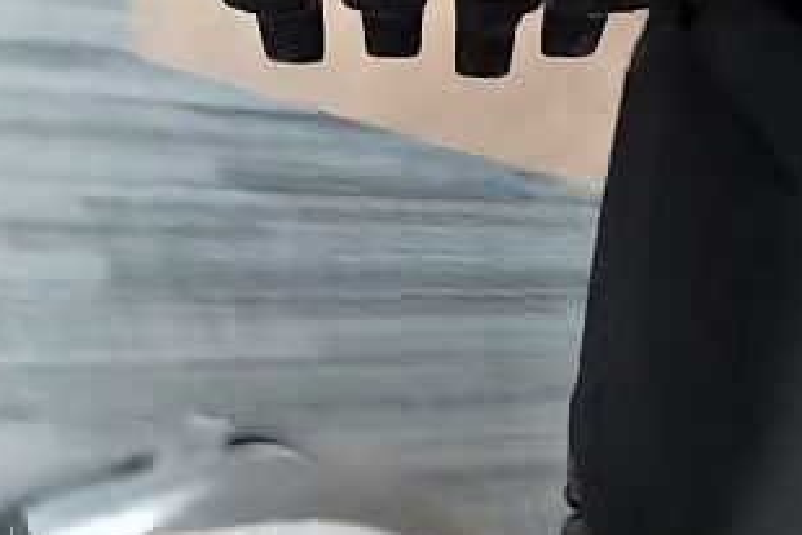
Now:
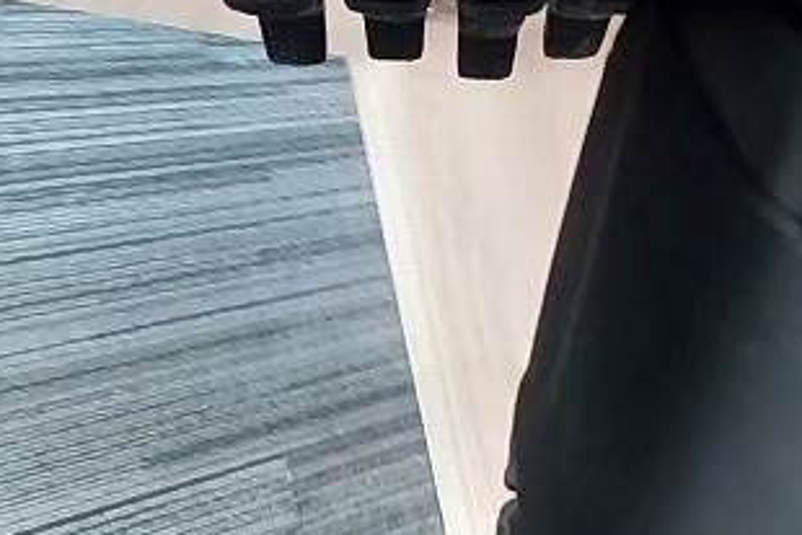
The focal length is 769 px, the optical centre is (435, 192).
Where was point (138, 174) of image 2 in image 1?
[443, 292]
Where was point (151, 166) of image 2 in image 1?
[454, 286]
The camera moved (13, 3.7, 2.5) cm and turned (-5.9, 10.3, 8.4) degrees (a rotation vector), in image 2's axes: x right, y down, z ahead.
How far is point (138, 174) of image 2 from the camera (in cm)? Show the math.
Match in image 1: (443, 292)
Lens distortion: small
Without the rotation = (443, 292) rotated by (5.9, -10.3, -8.4) degrees = (313, 221)
Shift in x = 313 - 138 = 175 px
Pixels from centre = 313 - 435 = -122 px
Depth = (focal length * move right - pixels from centre * move ahead) / shift = (769 * 13 - (-122) * 2.5) / 175 = (9997 - (-305)) / 175 = 10302 / 175 = 58.9 cm
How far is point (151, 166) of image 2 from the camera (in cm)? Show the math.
Match in image 1: (454, 286)
Lens distortion: small
Without the rotation = (454, 286) rotated by (5.9, -10.3, -8.4) degrees = (323, 213)
Shift in x = 323 - 151 = 172 px
Pixels from centre = 323 - 435 = -112 px
Depth = (focal length * move right - pixels from centre * move ahead) / shift = (769 * 13 - (-112) * 2.5) / 172 = (9997 - (-280)) / 172 = 10277 / 172 = 59.8 cm
